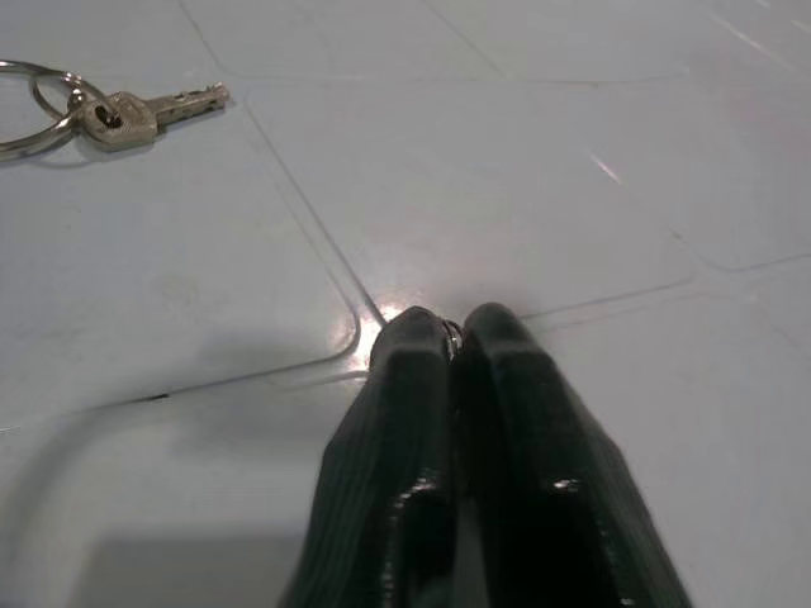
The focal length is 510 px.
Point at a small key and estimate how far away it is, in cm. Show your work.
Location: (136, 120)
Edges: (85, 128), (228, 97)
Size in the image = √((228 − 85)² + (128 − 97)²) = 146 px
True size ≈ 4.2 cm
Depth = focal length × true size ÷ size in the image = 510 × 4.2 ÷ 146 = 14.7 cm
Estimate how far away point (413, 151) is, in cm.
17.1
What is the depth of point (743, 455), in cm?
12.3
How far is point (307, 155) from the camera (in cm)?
15.8
